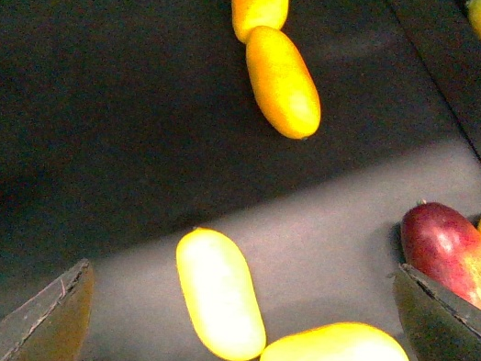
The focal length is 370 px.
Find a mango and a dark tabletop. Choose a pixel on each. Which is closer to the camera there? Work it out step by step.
Mango: pixel (219, 292), depth ≈ 29.4 cm
Dark tabletop: pixel (57, 107), depth ≈ 41.3 cm
Comparison: 29.4 < 41.3
Answer: mango
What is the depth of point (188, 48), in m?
0.420
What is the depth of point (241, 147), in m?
0.381
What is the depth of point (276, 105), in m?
0.347
